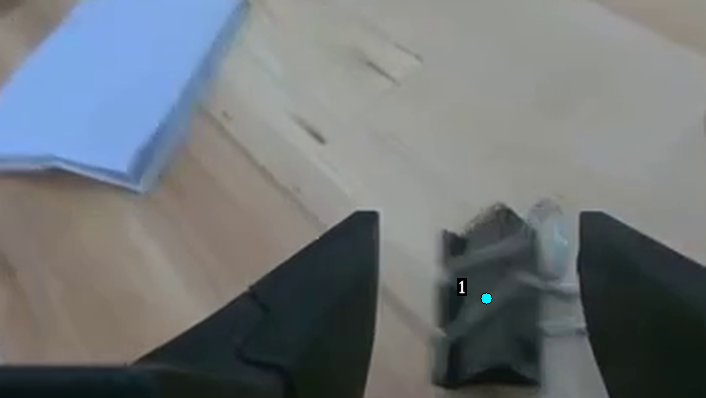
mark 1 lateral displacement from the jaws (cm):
0.3 to the right
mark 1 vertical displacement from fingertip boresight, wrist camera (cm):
2.1 down
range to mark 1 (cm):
12.8
